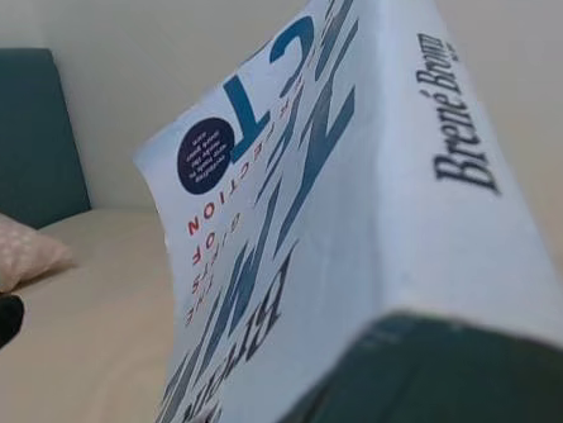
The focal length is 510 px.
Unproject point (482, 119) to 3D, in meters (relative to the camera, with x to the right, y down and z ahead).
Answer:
(0.037, -0.017, 0.095)

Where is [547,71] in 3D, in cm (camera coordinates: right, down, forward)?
(36.5, -19.1, 71.4)

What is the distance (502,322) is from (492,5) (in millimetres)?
782

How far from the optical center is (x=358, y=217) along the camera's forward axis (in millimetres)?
76

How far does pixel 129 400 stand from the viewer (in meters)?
0.58

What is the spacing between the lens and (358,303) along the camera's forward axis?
64mm

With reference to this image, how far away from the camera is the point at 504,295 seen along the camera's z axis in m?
0.06

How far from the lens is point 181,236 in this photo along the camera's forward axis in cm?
24.7

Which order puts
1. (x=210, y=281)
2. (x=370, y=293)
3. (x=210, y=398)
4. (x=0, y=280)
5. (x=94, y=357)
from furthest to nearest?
(x=0, y=280)
(x=94, y=357)
(x=210, y=281)
(x=210, y=398)
(x=370, y=293)

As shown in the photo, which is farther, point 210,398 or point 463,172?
point 210,398

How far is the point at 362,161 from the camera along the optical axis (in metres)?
0.08

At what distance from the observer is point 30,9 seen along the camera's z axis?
131.1 centimetres

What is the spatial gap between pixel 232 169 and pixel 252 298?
12.0 centimetres

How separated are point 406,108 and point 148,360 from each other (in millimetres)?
638

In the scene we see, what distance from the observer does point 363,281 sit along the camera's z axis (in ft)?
0.21

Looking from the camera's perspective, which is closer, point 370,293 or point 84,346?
point 370,293

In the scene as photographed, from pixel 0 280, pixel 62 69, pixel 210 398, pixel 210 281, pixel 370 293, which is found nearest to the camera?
pixel 370 293

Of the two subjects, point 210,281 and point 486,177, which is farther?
point 210,281

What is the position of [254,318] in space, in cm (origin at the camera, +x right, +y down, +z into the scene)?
(-0.6, 2.4, 11.5)

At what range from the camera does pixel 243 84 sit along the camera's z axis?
0.25 m

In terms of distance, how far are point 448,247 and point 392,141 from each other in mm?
22

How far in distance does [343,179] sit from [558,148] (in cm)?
74.9

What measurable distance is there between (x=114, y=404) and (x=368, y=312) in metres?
0.60
